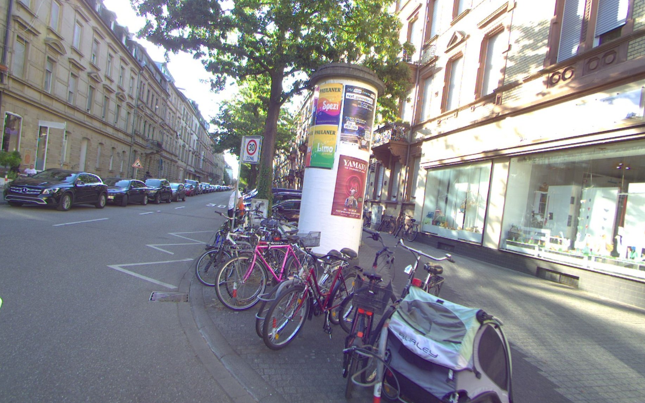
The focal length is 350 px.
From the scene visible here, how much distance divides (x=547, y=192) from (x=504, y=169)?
54.3 inches

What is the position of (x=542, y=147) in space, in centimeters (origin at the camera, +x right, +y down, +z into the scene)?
(571, -134, 896)

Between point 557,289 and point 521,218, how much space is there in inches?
127

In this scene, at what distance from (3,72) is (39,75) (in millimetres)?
4007

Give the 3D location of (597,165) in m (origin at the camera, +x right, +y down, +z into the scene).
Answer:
(8.33, -1.04, 10.43)

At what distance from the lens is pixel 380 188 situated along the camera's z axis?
21402mm

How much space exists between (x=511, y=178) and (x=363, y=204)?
5588mm

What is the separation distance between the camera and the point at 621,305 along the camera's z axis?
6669mm

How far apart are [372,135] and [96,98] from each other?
28.8 metres

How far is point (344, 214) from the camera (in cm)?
715

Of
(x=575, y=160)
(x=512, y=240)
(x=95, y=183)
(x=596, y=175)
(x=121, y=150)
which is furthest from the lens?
(x=121, y=150)

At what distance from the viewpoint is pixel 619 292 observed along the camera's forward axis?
6.89 m

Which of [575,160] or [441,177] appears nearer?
[575,160]

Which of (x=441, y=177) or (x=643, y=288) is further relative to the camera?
(x=441, y=177)

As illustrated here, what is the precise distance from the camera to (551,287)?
7.75 m

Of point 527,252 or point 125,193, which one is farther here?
point 125,193

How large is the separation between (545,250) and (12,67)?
24822 mm

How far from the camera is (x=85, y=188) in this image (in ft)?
46.2

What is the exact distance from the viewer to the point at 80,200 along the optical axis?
14059 millimetres

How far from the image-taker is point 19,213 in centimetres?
1114

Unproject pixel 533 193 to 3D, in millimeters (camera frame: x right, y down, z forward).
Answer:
(6427, -227, 10511)

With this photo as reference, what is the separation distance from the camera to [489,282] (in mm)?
7813

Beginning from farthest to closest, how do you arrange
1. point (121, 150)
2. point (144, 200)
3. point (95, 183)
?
point (121, 150)
point (144, 200)
point (95, 183)
